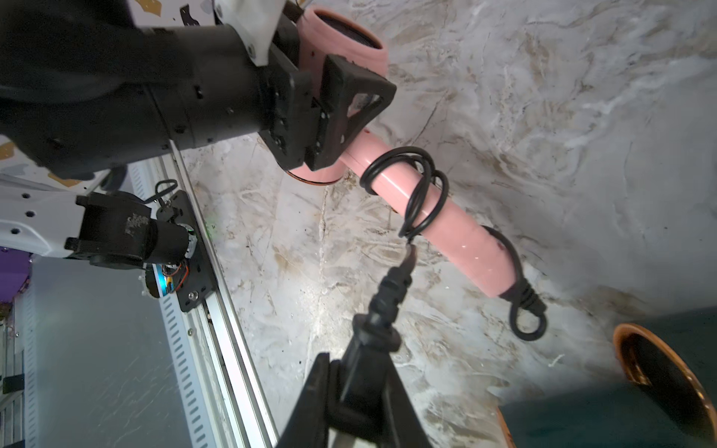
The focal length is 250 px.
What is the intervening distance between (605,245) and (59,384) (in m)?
0.856

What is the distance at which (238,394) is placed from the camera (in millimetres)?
339

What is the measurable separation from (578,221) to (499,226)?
0.071m

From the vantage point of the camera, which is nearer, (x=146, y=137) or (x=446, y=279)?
(x=146, y=137)

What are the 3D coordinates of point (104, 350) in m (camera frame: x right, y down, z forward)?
(-0.439, 0.212, 0.443)

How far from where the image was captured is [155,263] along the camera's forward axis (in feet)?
1.253

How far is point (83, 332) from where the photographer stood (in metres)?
0.474

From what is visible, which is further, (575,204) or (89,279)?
(89,279)

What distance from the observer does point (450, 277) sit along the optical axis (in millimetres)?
283

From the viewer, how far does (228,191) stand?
1.409 feet

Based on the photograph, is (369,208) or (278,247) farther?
(278,247)

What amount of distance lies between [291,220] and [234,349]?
0.188m

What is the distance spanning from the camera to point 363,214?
33.5cm

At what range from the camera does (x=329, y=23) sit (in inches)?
6.41

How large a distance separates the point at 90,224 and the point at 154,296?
192 mm

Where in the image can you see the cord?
(418, 186)

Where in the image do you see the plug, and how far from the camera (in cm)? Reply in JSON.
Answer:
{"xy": [384, 302], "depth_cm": 7.8}

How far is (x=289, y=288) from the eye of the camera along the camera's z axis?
34.9 cm

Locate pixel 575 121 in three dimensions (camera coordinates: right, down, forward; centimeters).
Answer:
(24.4, -10.2, 27.5)

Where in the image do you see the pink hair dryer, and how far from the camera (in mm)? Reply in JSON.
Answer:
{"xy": [461, 232], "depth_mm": 182}
